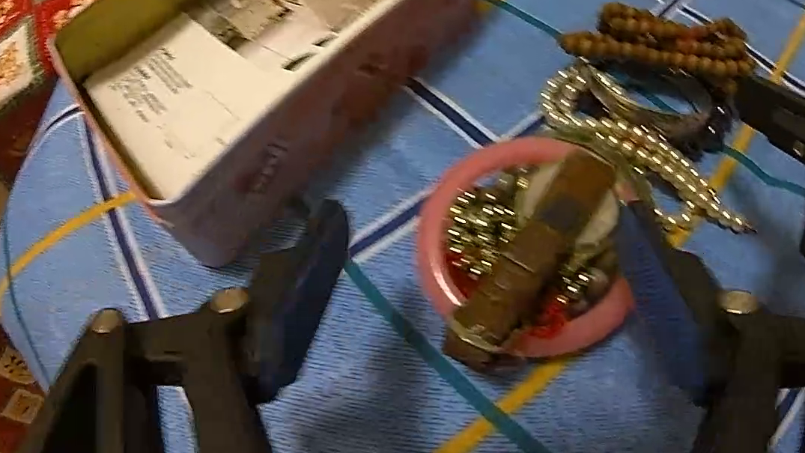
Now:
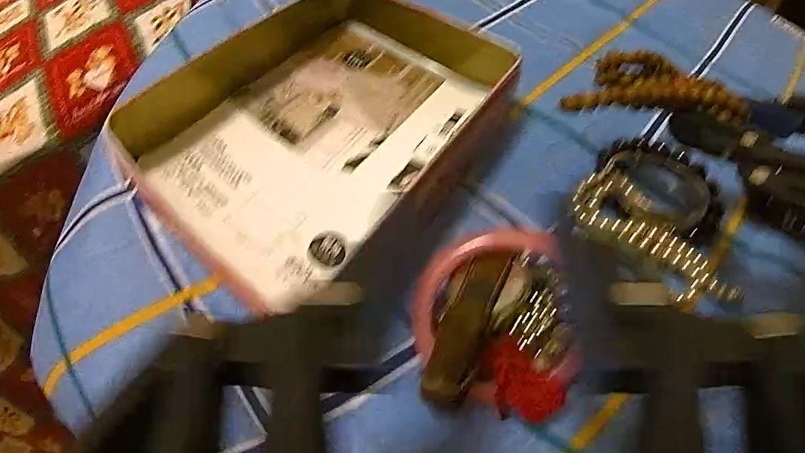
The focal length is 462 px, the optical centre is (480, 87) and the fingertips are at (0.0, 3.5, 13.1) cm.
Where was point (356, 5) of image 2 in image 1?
out of view
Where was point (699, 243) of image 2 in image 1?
[695, 156]
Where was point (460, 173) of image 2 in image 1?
[406, 69]
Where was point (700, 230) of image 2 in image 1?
[697, 140]
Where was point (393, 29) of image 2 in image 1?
out of view
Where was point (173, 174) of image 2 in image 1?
[118, 87]
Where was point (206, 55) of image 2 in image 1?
out of view
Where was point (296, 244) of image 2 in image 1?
[222, 144]
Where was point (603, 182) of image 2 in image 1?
[579, 78]
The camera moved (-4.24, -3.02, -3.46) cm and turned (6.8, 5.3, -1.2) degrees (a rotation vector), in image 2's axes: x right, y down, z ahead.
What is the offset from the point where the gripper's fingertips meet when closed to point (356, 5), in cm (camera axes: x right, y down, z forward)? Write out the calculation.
Match in image 1: out of view, so can't triangulate
Estimated depth ≈ 32.1 cm
Right of the camera ≈ -9.0 cm
Down from the camera ≈ -5.9 cm
Offset = (right, down, depth) − fingertips = (-9.0, -5.9, 32.1) − (0.0, 3.5, 13.1) = (-9.0, -9.4, 19.0) cm
Would closing now pinch that exact spot? no
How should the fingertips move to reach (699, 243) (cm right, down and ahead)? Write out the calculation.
Match in image 1: (695, 156)
Lens distortion: too large to triangulate
Estimated depth ≈ 22.6 cm
Right of the camera ≈ 12.2 cm
Down from the camera ≈ 8.7 cm
Offset = (right, down, depth) − fingertips = (12.2, 8.7, 22.6) − (0.0, 3.5, 13.1) = (12.2, 5.2, 9.5) cm
Would closing now pinch that exact spot? no
